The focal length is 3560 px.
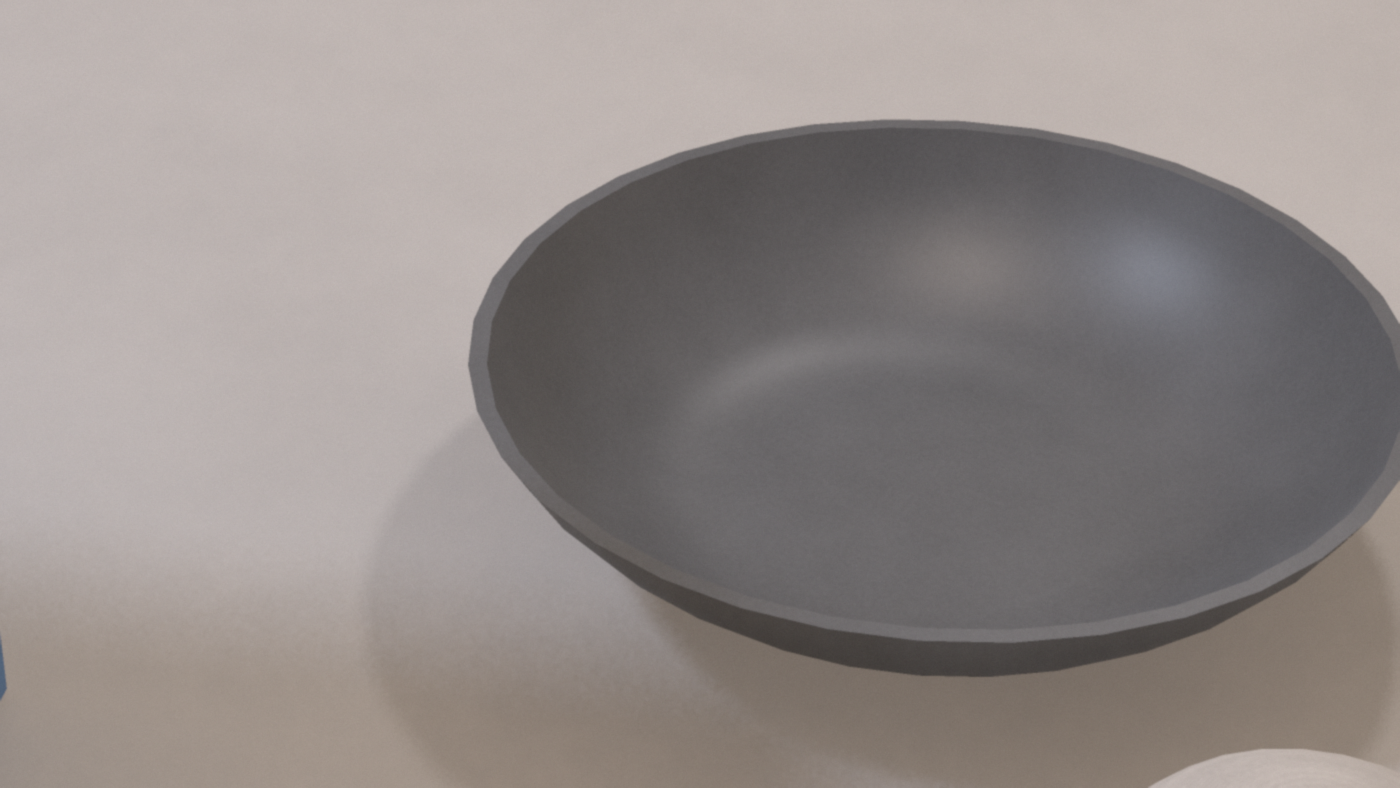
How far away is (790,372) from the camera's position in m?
0.612

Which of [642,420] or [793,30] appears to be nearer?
[642,420]

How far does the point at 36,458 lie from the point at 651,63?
0.174 m

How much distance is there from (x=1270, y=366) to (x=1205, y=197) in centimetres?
3.6

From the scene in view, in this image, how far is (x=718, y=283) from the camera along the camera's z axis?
616mm

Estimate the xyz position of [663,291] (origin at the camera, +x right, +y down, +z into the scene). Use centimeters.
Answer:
(-0.6, -1.8, 61.0)

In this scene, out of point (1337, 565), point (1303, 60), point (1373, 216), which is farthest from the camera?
point (1303, 60)

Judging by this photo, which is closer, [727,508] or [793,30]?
[727,508]

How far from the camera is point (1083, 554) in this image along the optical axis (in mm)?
570

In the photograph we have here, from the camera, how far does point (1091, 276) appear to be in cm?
62.0

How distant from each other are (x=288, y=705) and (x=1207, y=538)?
0.149m

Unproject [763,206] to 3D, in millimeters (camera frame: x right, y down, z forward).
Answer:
(11, -33, 623)

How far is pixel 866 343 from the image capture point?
618 millimetres

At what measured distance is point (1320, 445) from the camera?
573mm

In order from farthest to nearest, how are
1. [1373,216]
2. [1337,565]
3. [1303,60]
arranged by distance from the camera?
[1303,60]
[1373,216]
[1337,565]

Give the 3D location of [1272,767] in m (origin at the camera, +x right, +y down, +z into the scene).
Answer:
(0.069, 0.045, 0.432)

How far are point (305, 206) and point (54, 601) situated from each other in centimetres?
12.6

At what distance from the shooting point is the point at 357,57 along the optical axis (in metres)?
0.713

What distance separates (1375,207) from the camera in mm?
670

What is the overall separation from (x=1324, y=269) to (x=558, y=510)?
0.146m

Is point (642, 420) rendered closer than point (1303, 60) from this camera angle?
Yes

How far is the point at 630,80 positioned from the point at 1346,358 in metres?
0.182

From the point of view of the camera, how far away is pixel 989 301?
62.2cm
